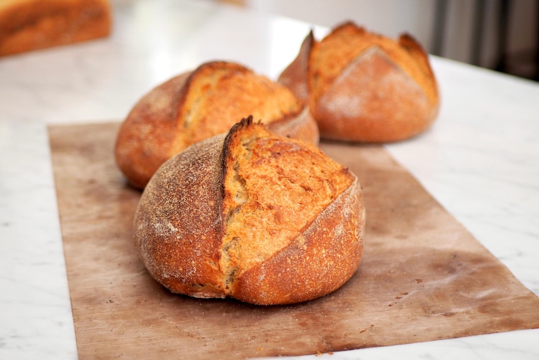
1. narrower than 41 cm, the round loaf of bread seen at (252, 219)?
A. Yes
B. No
A.
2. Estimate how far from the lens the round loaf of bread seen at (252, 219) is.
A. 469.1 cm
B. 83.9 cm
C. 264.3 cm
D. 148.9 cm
B.
